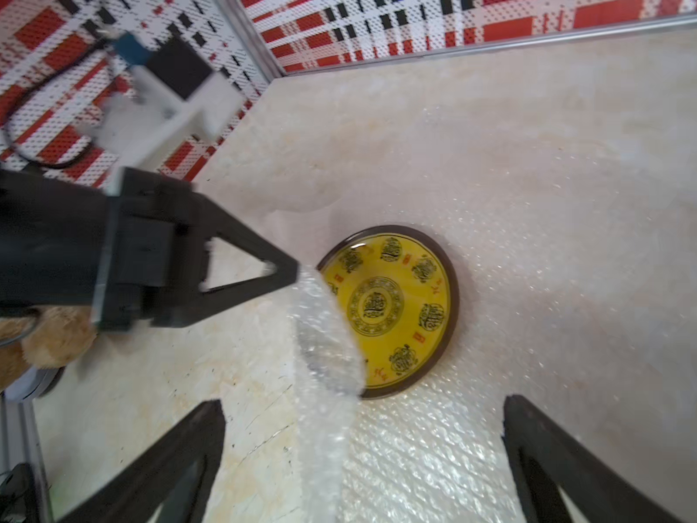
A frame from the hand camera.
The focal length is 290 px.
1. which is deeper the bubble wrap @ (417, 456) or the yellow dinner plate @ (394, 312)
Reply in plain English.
Of the bubble wrap @ (417, 456) and the yellow dinner plate @ (394, 312), the one sitting further away is the yellow dinner plate.
